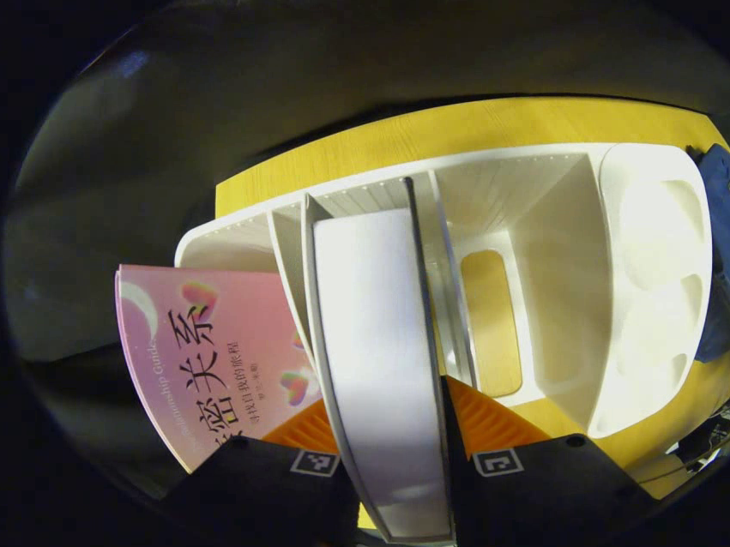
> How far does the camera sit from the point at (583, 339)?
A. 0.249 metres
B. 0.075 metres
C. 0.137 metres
C.
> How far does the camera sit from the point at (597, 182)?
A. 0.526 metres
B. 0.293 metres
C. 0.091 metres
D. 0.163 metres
C.
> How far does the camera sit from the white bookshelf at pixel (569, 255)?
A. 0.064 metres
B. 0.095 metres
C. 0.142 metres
C.
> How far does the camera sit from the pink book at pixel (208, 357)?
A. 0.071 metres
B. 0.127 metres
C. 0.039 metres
B.
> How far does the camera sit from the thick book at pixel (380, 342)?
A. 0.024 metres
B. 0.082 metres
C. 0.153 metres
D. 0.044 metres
B.
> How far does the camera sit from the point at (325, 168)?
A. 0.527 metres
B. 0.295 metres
B.
